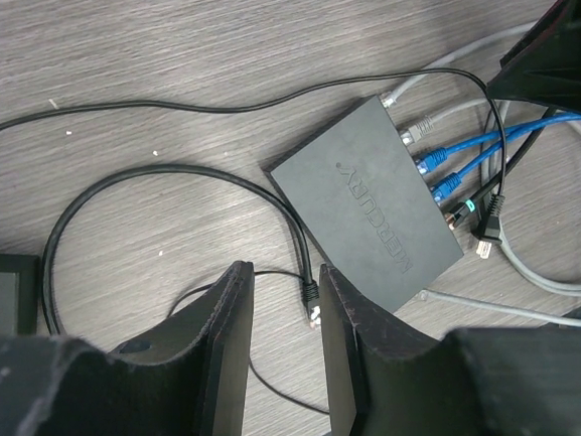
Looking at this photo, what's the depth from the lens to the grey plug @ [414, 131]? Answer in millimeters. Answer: 313 mm
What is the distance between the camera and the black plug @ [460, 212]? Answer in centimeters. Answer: 33.9 cm
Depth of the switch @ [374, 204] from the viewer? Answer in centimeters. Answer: 30.7 cm
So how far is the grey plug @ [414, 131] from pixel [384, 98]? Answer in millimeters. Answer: 36 mm
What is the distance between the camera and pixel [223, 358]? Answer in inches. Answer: 3.1 in
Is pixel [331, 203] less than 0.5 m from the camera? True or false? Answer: true
